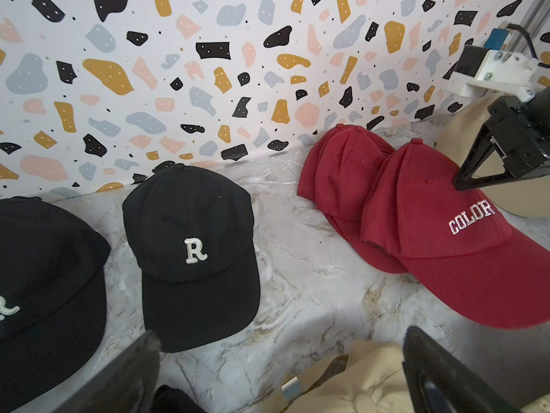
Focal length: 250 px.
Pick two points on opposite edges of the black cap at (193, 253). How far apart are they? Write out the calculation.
True size ≈ 16.6 cm
Opposite edges: (139, 265), (252, 242)
Apparent size = sqrt((252 - 139)^2 + (265 - 242)^2) = 115 px
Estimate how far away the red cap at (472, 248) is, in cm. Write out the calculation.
True size ≈ 11.8 cm
Opposite edges: (437, 296), (500, 212)
Apparent size = sqrt((500 - 437)^2 + (296 - 212)^2) = 105 px
Distance from the camera = focal length * true size / apparent size = 250 * 11.8 / 105 = 28.1 cm
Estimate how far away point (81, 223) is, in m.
0.366
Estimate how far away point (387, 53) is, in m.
0.479
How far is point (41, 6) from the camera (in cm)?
29.3
